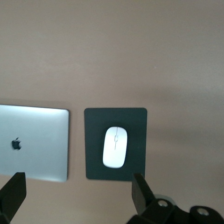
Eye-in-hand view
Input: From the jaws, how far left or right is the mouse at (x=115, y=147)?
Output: Right by 76 mm
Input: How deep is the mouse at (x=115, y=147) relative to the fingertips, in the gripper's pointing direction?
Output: 302 mm
